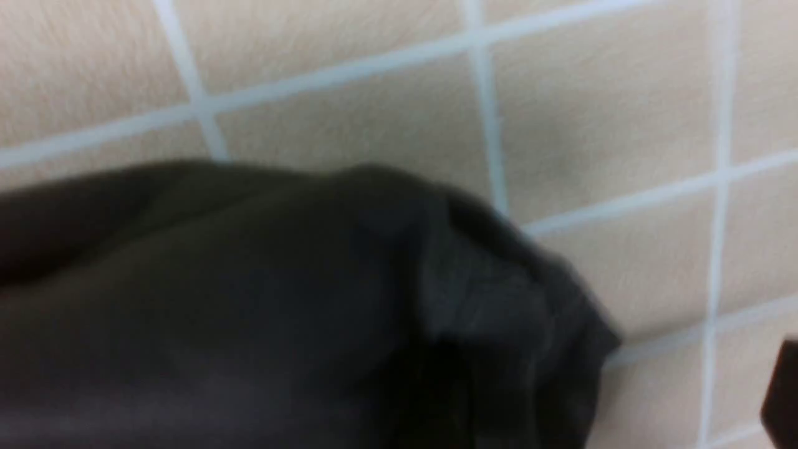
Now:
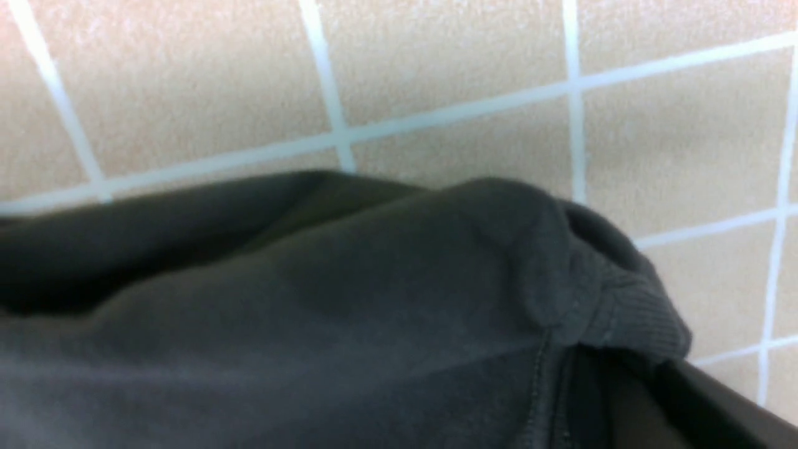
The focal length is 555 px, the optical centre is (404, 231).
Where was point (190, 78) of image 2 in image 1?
[2, 41]
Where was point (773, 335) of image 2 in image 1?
[721, 312]
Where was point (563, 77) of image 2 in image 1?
[465, 26]
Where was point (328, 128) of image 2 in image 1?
[184, 97]
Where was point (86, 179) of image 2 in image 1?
out of view
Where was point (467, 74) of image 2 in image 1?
[350, 25]
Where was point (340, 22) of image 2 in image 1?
out of view
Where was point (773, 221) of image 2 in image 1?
[713, 186]
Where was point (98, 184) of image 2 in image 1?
out of view
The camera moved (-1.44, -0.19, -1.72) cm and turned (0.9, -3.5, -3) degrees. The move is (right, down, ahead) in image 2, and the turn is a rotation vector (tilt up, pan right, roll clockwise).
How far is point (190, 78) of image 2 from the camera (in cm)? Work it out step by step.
In image 1: (2, 41)
Lens distortion: small
With the camera's turn undone = (2, 41) rotated by (-0.9, 3.5, 3) degrees = (63, 39)
Parallax in x = 63 - 190 = -127 px
Pixels from centre = 63 - 404 = -341 px
Depth = (focal length · move right - pixels from centre · move ahead) / parallax = (555 · (-1.44) - (-341) · (-1.72)) / (-127) = (-799.2 - 586.52) / (-127) = -1385.72 / (-127) = 10.9 cm
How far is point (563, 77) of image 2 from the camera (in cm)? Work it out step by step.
In image 1: (465, 26)
Lens distortion: small
With the camera's turn undone = (465, 26) rotated by (-0.9, 3.5, 3) degrees = (510, 38)
Parallax in x = 510 - 563 = -53 px
Pixels from centre = 510 - 404 = 106 px
Depth = (focal length · move right - pixels from centre · move ahead) / parallax = (555 · (-1.44) - 106 · (-1.72)) / (-53) = (-799.2 - (-182.32)) / (-53) = -616.88 / (-53) = 11.6 cm
